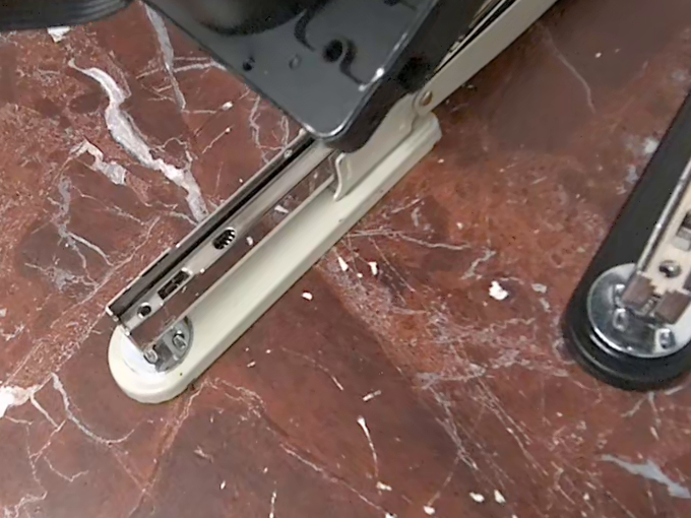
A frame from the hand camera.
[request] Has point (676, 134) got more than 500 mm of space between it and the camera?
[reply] No
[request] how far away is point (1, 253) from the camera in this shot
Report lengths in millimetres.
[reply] 285
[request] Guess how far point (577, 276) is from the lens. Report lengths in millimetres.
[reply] 252
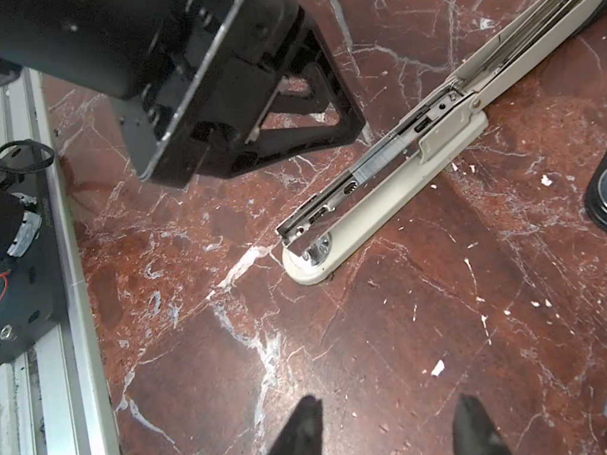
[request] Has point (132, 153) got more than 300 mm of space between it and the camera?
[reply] No
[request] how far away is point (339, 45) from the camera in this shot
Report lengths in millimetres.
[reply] 317
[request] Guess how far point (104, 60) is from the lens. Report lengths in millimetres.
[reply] 126
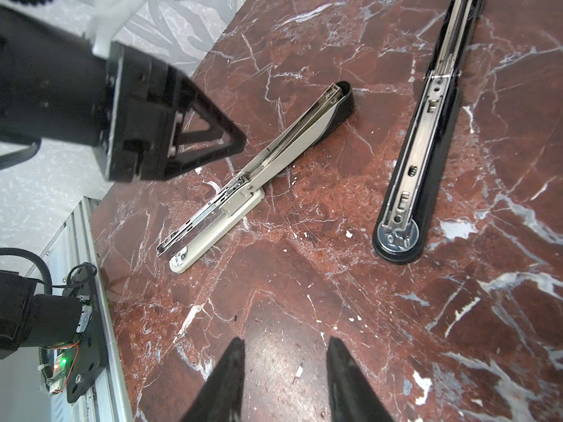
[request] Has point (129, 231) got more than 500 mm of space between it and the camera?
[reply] No
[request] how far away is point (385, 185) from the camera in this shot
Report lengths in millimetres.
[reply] 211
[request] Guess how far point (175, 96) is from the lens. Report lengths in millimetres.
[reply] 141
